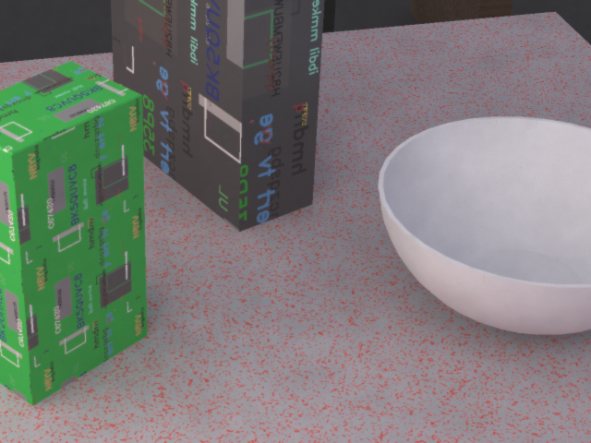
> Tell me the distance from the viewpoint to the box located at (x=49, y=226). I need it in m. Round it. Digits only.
0.73
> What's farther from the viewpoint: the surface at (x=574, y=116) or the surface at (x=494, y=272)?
surface at (x=574, y=116)
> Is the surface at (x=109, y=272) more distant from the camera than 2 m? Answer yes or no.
no
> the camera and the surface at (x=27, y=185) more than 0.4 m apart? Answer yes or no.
yes
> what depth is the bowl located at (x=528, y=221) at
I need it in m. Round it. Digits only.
0.94
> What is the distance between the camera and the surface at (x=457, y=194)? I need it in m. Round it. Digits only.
0.94
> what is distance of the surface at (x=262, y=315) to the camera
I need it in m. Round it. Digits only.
0.86
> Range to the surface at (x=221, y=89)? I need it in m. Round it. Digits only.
0.90
